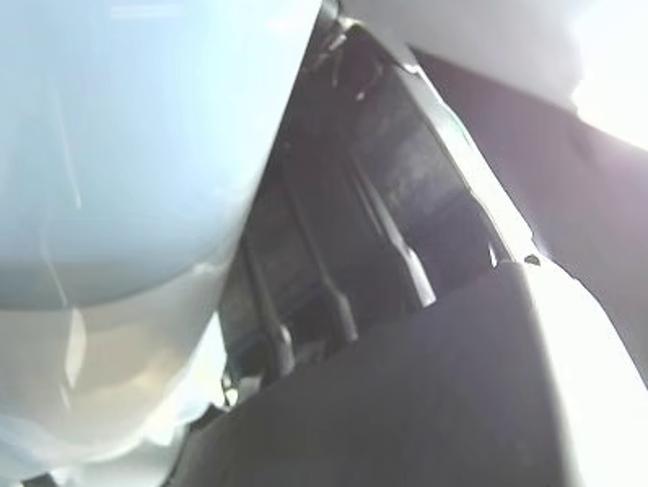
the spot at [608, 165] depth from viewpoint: 43.5 cm
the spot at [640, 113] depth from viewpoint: 39.9 cm
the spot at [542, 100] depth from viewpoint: 43.5 cm
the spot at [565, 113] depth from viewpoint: 43.1 cm
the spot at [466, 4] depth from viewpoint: 42.3 cm
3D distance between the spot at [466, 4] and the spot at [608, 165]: 16.8 cm
